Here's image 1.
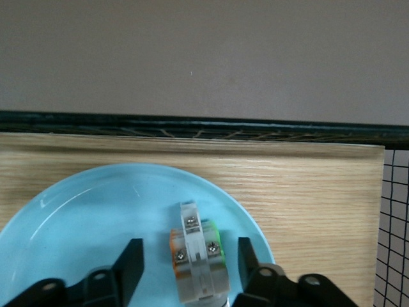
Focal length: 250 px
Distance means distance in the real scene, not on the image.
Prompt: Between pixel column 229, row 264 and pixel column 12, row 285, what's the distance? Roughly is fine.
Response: approx. 141 millimeters

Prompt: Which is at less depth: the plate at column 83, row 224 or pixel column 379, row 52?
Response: the plate at column 83, row 224

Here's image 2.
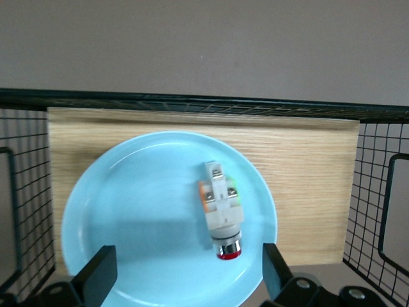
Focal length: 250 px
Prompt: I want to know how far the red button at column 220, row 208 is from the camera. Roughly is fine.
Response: approx. 200 millimeters

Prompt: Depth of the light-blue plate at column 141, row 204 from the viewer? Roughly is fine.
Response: approx. 228 millimeters

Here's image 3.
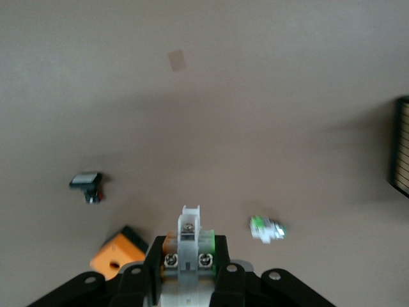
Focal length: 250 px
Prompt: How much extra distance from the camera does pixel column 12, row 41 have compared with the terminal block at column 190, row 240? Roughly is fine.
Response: approx. 266 millimeters

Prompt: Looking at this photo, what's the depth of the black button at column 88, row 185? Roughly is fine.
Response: approx. 458 millimeters

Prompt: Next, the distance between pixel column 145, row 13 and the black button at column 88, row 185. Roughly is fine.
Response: approx. 311 millimeters

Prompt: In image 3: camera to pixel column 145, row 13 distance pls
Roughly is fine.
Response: approx. 377 millimeters

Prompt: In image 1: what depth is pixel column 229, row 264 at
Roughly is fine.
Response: approx. 174 millimeters

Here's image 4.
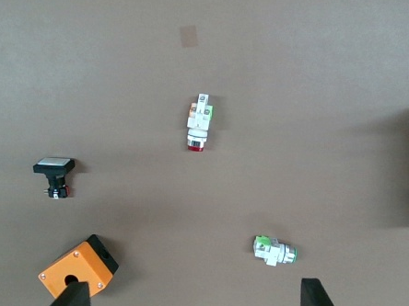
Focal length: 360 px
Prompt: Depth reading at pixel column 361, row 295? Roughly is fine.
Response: approx. 566 millimeters

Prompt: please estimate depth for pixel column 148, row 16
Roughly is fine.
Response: approx. 519 millimeters

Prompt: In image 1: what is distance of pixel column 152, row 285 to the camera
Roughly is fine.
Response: approx. 175 millimeters

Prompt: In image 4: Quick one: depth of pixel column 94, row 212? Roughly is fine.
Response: approx. 580 millimeters

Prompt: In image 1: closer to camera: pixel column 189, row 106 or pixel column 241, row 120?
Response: pixel column 241, row 120

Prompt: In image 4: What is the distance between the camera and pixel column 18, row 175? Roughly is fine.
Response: approx. 580 millimeters

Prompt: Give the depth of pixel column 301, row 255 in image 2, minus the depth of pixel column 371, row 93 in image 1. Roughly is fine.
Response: -93 millimeters

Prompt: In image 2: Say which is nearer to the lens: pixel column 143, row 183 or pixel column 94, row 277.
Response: pixel column 94, row 277

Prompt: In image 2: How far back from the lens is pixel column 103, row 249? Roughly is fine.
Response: approx. 142 millimeters

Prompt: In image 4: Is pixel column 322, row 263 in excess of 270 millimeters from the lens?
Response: yes

